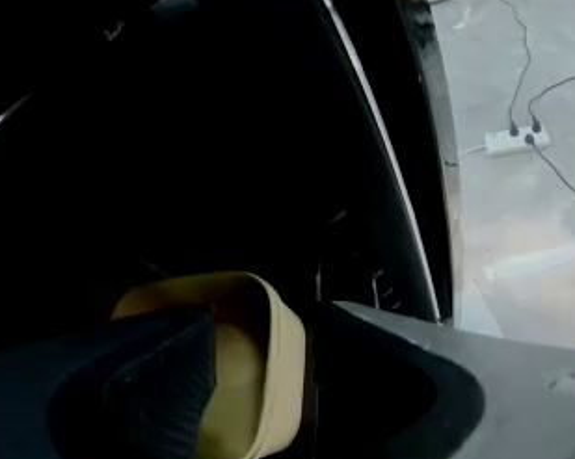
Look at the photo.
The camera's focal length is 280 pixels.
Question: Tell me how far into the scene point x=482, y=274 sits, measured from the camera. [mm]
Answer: Maybe 728 millimetres.

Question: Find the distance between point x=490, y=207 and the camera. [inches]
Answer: 31 inches, roughly.

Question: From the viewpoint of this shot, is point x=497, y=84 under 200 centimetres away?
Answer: yes

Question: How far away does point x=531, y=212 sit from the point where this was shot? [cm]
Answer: I'd say 71 centimetres.

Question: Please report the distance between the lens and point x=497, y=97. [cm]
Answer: That's 91 centimetres.

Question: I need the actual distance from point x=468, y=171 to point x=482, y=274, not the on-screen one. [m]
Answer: Just about 0.36 metres.

